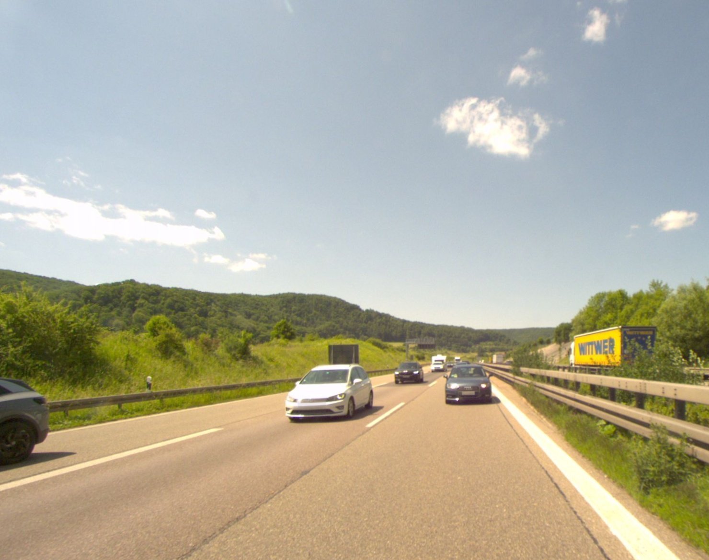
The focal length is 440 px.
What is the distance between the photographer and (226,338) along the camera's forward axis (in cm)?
3567

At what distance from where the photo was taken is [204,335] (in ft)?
109

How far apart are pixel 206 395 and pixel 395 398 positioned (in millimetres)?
8373

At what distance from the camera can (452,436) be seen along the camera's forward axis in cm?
889

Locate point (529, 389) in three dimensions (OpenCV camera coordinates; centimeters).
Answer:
(591, 361, 1353)

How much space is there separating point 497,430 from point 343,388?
4.93 m

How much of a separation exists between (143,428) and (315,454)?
8084 millimetres

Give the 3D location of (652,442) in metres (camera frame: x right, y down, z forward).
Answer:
(3.76, 1.99, 4.58)

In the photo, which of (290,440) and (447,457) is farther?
(290,440)

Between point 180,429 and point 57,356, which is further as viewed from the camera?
point 57,356

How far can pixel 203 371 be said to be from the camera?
28.5m

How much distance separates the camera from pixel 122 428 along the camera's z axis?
14.5 m

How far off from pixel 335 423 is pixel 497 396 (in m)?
8.54

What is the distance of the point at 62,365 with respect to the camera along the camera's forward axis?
20810mm

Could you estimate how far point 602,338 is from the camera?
31.5 metres

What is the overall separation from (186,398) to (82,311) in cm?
681

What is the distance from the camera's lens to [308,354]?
50.7 meters

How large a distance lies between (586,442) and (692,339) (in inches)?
1695

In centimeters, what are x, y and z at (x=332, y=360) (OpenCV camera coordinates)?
(-211, 949, 5278)

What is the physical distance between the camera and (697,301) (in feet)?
125

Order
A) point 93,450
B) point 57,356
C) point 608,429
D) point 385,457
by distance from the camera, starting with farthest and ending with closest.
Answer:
point 57,356
point 93,450
point 385,457
point 608,429

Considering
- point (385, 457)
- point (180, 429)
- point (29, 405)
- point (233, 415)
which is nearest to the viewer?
point (385, 457)

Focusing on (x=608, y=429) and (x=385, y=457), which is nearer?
(x=608, y=429)
